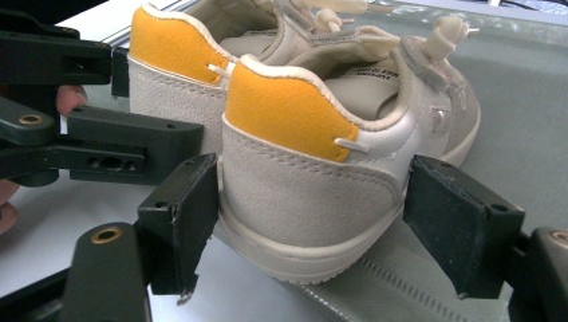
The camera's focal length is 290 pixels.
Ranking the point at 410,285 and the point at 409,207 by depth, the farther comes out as the point at 410,285.
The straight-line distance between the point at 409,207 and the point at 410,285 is 4.6 cm.
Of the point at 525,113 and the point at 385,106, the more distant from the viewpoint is the point at 525,113.
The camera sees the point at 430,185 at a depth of 8.2 cm.
